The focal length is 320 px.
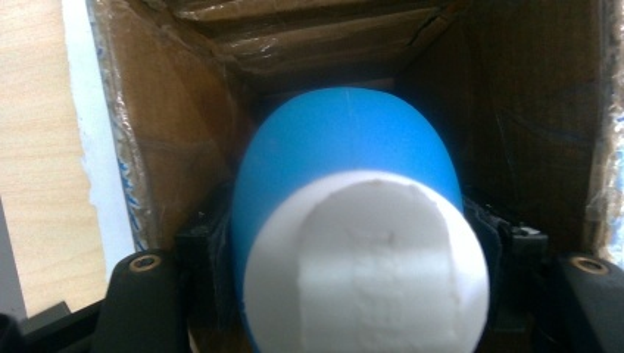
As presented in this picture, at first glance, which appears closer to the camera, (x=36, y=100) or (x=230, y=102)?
(x=230, y=102)

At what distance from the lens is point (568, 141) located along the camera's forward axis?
0.243ft

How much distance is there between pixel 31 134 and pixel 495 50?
1.035ft

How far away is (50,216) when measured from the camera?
254 millimetres

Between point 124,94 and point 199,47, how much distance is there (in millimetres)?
50

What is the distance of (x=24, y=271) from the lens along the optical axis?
261 millimetres

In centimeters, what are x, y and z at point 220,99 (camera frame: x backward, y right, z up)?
(-12.3, -3.6, 3.0)

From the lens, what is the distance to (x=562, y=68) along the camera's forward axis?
0.241 feet

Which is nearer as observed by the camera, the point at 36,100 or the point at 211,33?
the point at 211,33

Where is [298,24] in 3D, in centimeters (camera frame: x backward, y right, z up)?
(-11.5, -0.5, 5.5)

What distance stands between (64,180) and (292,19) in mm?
242

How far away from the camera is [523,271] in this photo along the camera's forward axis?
68mm

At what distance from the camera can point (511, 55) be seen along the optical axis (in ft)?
0.297

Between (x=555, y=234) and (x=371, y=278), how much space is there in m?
0.045

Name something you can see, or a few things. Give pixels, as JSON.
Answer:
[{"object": "white cap", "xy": [353, 243]}]

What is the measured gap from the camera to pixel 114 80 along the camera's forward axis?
65 millimetres

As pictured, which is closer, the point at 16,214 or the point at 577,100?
the point at 577,100

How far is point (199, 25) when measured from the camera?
10.3cm
